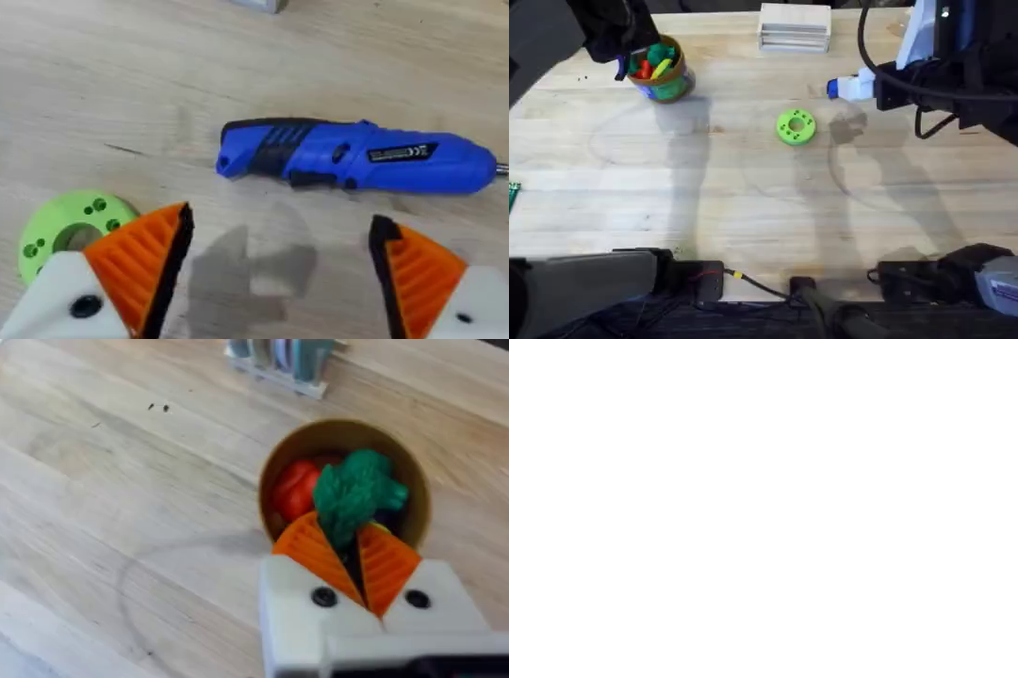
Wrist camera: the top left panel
how wide would u say the blue screwdriver at pixel [352, 154] is
Answer: 49 millimetres
real length of the blue screwdriver at pixel [352, 154]?
Answer: 198 millimetres
